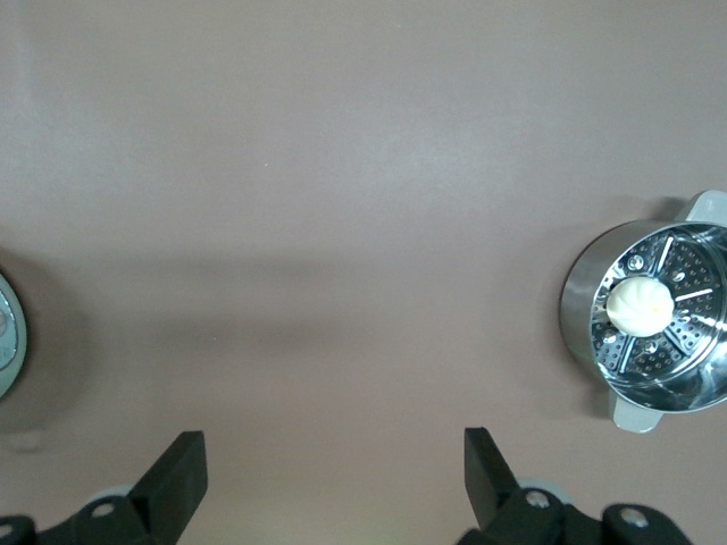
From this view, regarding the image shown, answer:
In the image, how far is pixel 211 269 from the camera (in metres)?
0.575

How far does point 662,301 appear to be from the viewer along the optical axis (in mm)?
547

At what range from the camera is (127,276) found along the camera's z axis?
574 mm

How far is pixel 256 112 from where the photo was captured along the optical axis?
545 millimetres

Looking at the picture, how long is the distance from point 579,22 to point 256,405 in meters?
0.647

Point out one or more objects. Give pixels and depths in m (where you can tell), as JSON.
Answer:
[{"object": "white bun", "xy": [638, 304], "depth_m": 0.551}, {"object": "shiny steel steamer pot", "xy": [591, 329]}]

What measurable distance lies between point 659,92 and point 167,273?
0.671 meters

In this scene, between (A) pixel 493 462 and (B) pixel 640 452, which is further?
(B) pixel 640 452

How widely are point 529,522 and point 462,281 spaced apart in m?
0.498

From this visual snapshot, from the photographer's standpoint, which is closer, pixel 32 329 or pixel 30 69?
pixel 30 69

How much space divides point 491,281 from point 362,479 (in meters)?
0.335

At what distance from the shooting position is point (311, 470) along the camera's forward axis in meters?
0.621

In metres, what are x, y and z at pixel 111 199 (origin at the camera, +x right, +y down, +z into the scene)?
(-0.326, -0.096, 0.559)

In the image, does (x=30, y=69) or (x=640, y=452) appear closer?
(x=30, y=69)

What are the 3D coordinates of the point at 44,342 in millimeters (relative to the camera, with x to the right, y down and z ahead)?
(-433, 92, 586)

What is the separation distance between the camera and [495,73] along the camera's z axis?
54.2 centimetres

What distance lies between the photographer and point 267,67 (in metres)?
0.537

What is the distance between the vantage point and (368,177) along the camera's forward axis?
0.560 m
